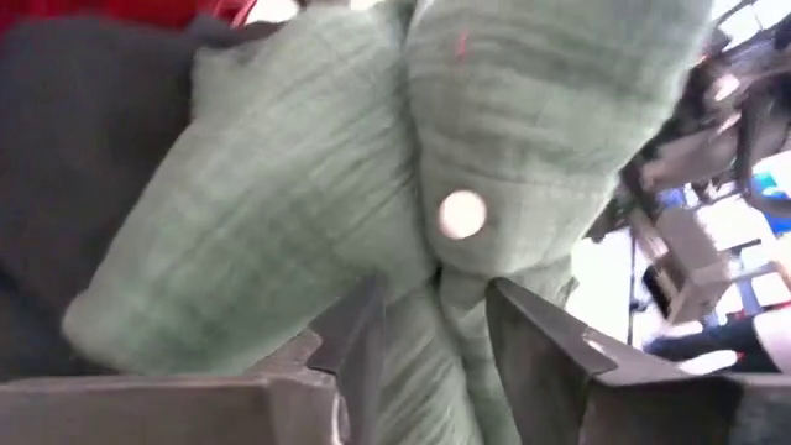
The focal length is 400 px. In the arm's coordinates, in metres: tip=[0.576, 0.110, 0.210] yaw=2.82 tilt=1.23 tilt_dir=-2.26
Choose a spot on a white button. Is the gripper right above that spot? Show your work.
White button: pixel (461, 213)
Going straight down, the gripper lands at: (408, 310)
Offset right in the image ≈ -0.007 m (as if seen from straight overhead; perspective puts the point's pixel right of the landing spot)
Offset up in the image ≈ 0.015 m
Image right, in the arm's axes = (cos(yaw), sin(yaw)) = (cos(2.82), sin(2.82)) = (-0.949, 0.316)
Image up, in the arm's axes = (-sin(yaw), cos(yaw)) = (-0.316, -0.949)
Move = offset right · image right + offset up · image up = -0.007 · (-0.949, 0.316) + 0.015 · (-0.316, -0.949) = (0.002, -0.016) m
Goal = tip + move = (0.576, 0.110) + (0.002, -0.016) = (0.578, 0.094) m
Distance to move = √(0.002² + (-0.016)²) = 0.016 m
Lined up (within 0.02 m)? 0.016 < 0.02, so yes
